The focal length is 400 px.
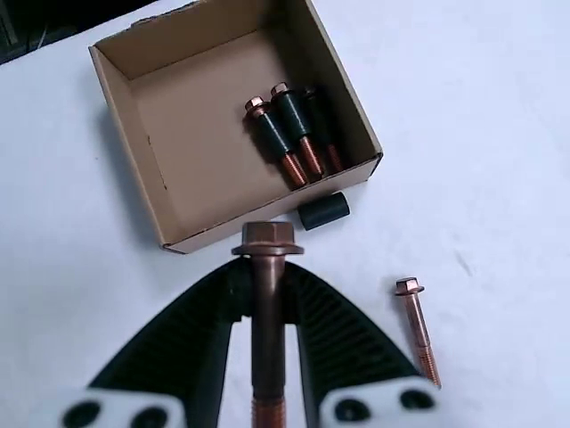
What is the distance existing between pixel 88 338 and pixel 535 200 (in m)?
0.337

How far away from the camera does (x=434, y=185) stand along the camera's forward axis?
0.301 metres

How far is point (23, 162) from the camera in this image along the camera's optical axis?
319 millimetres

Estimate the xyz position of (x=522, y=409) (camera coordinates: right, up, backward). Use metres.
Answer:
(0.156, -0.129, -0.264)

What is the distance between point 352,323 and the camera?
0.103 metres

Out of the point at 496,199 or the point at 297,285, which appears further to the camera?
the point at 496,199

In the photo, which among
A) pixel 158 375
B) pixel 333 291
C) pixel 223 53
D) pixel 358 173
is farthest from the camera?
pixel 223 53

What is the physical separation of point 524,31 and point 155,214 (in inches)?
12.66

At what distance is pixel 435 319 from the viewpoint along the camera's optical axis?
0.280 metres

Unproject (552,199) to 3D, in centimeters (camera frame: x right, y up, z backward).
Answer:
(19.4, 1.1, -29.4)

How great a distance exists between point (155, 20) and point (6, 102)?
151mm

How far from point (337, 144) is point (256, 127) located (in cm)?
6.5

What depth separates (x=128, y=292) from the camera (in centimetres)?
29.3

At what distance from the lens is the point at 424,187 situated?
30.1 centimetres

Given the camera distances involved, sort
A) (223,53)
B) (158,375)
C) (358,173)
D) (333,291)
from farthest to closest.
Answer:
(223,53), (358,173), (333,291), (158,375)

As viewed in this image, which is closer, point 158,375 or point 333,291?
point 158,375

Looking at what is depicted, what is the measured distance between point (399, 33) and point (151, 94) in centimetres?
21.0

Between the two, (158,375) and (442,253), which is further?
(442,253)

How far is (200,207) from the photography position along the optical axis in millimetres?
306

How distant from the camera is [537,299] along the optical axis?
27.9cm

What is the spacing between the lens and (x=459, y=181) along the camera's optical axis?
0.986ft

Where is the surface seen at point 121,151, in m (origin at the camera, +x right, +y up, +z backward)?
(-0.130, 0.049, -0.318)

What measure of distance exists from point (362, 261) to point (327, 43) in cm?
15.4
